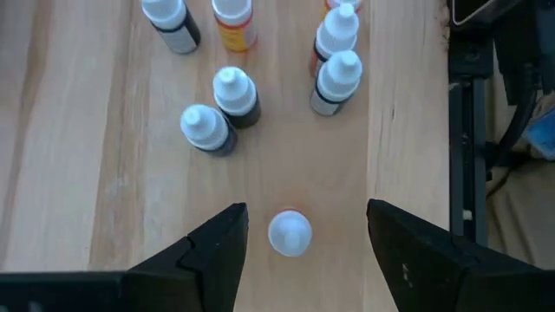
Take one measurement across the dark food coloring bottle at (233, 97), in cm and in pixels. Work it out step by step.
True size ≈ 1.8 cm
Endpoints: (219, 108), (254, 84)
Apparent size = √((254 − 219)² + (108 − 84)²) = 42 px
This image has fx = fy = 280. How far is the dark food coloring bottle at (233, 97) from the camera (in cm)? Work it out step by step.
Depth = focal length × true size / apparent size = 280 × 1.8 / 42 = 12.0 cm
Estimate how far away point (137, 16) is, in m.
0.155
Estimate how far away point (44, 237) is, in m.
0.142
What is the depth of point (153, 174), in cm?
14.7
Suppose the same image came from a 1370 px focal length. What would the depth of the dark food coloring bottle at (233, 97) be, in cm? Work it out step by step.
Depth = focal length × true size / apparent size = 1370 × 1.8 / 42 = 58.7 cm
